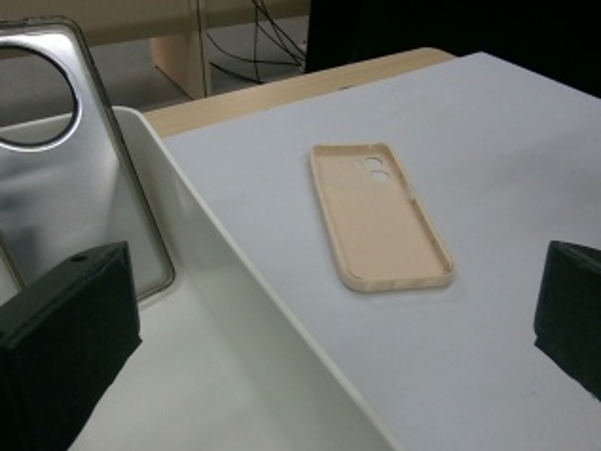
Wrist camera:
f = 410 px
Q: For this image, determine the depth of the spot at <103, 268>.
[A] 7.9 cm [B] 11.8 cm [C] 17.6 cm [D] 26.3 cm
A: A
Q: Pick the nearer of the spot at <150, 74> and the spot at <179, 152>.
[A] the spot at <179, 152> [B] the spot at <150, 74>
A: A
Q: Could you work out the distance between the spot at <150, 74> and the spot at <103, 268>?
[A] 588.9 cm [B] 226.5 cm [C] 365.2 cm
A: B
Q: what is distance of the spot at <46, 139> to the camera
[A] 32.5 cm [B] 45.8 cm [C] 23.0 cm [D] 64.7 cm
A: C
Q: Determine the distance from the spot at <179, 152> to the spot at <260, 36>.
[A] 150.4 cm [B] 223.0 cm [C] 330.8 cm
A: B
